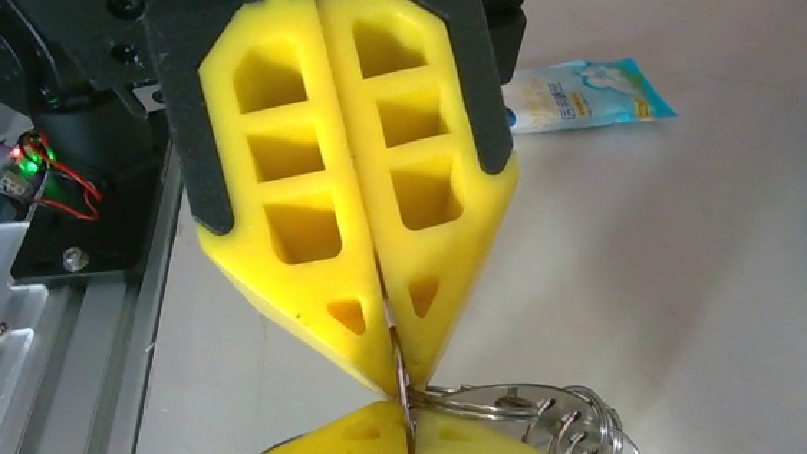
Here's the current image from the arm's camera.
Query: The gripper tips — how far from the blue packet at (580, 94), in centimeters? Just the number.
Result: 38.7
